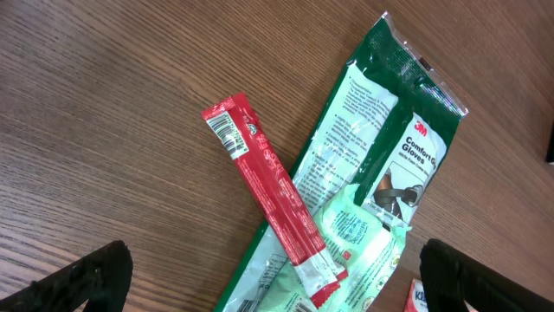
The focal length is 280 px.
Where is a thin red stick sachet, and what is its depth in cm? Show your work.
Position in the image: (231, 118)
Edge pixels: (221, 102), (333, 291)
Apparent span = √((333 − 221)² + (291 − 102)²) = 220 px
Actual span ≈ 15.1 cm
Distance from the camera = focal length × actual span ÷ apparent span = 280 × 15.1 ÷ 220 = 19.2 cm
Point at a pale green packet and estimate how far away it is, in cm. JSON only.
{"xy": [366, 247], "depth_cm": 20.3}
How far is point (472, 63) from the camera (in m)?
0.280
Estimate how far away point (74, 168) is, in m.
0.167
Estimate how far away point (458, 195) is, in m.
0.294
